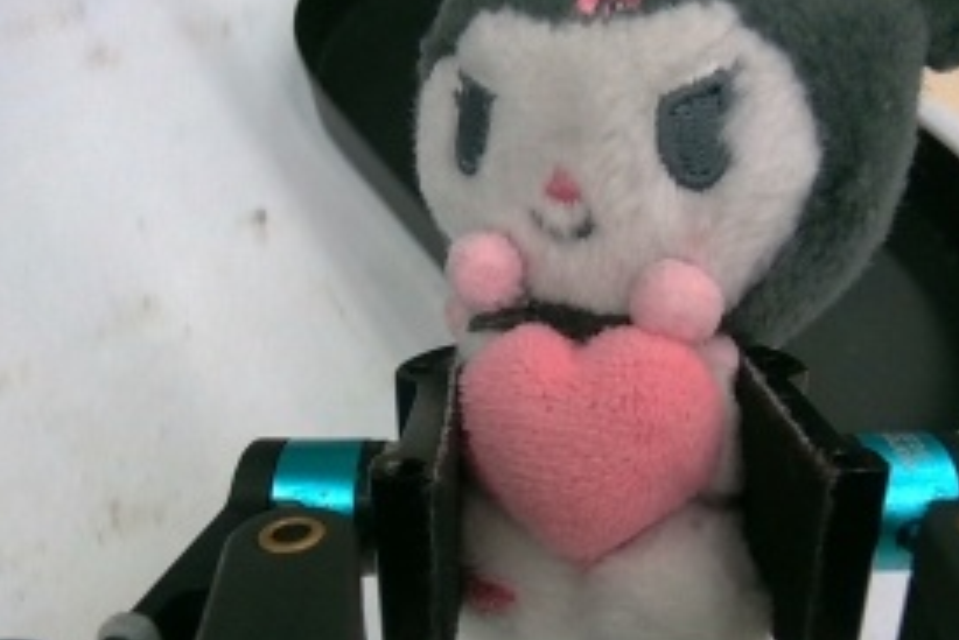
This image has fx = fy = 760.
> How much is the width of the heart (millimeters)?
I'd say 29 millimetres.
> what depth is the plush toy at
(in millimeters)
It's about 83 millimetres away.
